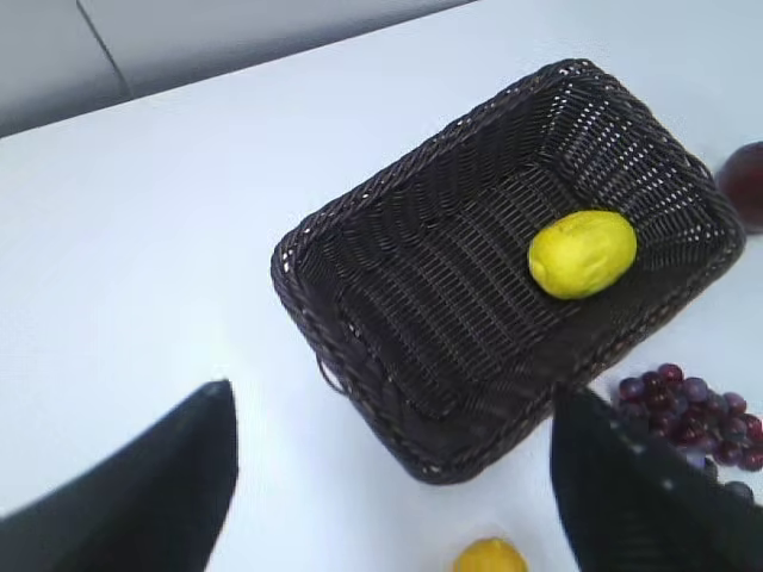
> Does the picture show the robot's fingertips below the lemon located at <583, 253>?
yes
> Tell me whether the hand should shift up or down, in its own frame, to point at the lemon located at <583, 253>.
down
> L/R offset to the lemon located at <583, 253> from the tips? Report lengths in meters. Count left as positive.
-0.154
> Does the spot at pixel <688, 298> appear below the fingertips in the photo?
no
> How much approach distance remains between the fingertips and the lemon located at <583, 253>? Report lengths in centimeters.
33.8
